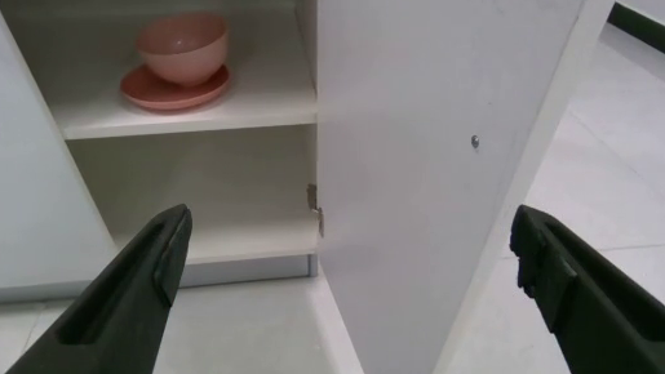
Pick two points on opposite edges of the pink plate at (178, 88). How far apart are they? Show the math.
Real size: about 16.6 cm
Opposite edges: (120, 88), (225, 88)
Apparent size = 225 - 120 = 105 px
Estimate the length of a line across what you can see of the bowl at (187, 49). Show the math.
Real size: about 13.7 cm
Opposite edges: (137, 49), (226, 49)
Apparent size = 226 - 137 = 89 px
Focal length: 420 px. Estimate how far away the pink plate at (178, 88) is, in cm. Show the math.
Distance from the camera = focal length * real size / apparent size = 420 * 16.6 / 105 = 66.4 cm
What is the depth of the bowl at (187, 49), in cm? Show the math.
Distance from the camera = focal length * real size / apparent size = 420 * 13.7 / 89 = 64.7 cm
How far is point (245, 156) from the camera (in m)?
1.010
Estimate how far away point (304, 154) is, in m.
0.994
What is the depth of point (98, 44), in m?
0.815
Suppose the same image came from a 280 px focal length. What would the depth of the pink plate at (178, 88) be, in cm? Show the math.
Distance from the camera = focal length * real size / apparent size = 280 * 16.6 / 105 = 44.3 cm
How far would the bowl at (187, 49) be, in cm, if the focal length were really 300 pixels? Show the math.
Distance from the camera = focal length * real size / apparent size = 300 * 13.7 / 89 = 46.2 cm
